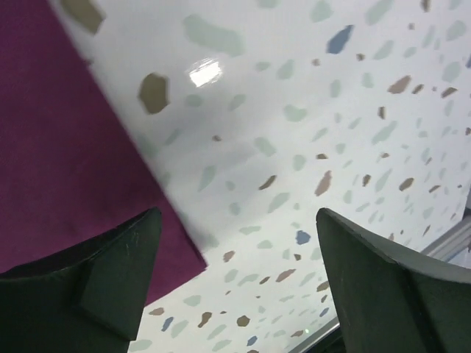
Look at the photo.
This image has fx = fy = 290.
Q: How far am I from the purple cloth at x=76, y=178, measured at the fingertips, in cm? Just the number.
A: 8.1
